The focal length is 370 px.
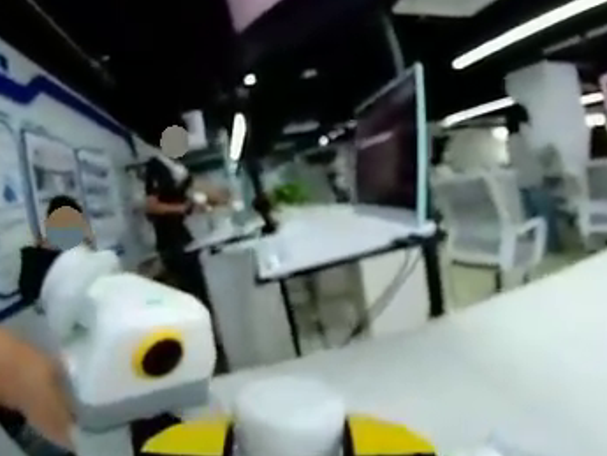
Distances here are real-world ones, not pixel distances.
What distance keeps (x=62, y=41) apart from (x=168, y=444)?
140.03 inches

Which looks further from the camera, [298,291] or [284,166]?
[284,166]

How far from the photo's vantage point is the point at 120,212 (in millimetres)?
4133

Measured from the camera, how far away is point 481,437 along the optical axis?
0.271 meters

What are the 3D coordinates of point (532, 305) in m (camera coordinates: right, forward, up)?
(0.373, 0.514, -0.118)

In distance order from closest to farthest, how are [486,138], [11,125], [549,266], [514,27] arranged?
[11,125] → [549,266] → [514,27] → [486,138]

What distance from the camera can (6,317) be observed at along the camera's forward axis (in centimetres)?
150.1

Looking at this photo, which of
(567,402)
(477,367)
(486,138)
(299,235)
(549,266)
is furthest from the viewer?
(486,138)

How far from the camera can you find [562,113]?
14.315ft

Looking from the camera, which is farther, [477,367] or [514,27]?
[514,27]

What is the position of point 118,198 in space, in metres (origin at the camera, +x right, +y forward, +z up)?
(-2.234, 4.137, 0.394)

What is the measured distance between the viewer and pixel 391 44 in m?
0.639

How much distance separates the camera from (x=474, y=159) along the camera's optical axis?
4.950 meters

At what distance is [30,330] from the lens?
1.714 meters

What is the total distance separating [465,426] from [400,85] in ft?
1.663

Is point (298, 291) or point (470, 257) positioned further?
point (298, 291)

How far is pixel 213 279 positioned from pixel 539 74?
547.5 cm

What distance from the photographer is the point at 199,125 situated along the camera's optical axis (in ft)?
14.945

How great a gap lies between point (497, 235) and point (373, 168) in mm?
1416

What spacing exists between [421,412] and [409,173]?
0.350m

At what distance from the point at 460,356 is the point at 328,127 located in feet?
16.866

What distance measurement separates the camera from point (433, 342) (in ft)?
1.587

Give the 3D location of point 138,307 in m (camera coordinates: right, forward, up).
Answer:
(-0.070, 0.145, -0.033)
